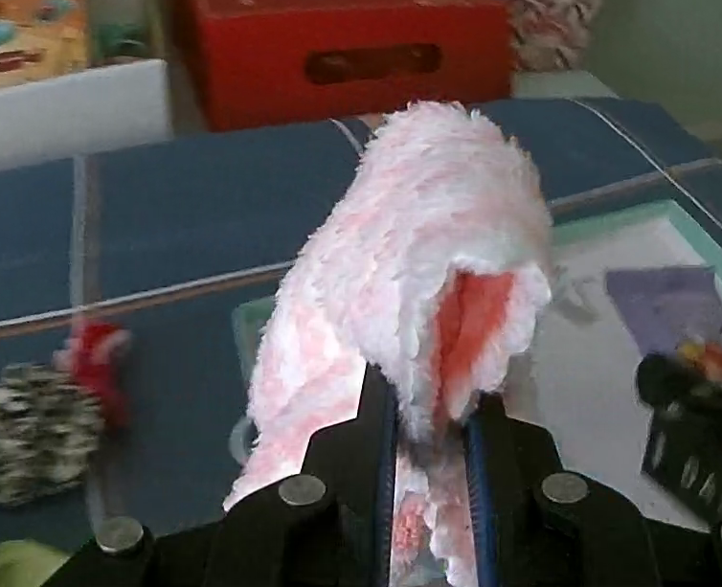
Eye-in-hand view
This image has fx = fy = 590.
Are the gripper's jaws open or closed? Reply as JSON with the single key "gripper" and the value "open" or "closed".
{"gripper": "closed"}
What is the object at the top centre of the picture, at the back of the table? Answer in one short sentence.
It is a red box with a handle slot in its side.
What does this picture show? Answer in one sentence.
A black two-fingered gripper holds a fluffy pink and white cloth-like item above a table with a dark blue covering, with a green-rimmed tray and several other objects around it.
Tell me the distance from the viewpoint to the small red toy seen at x=100, y=349. In m, please. A rough figure will do.
0.25
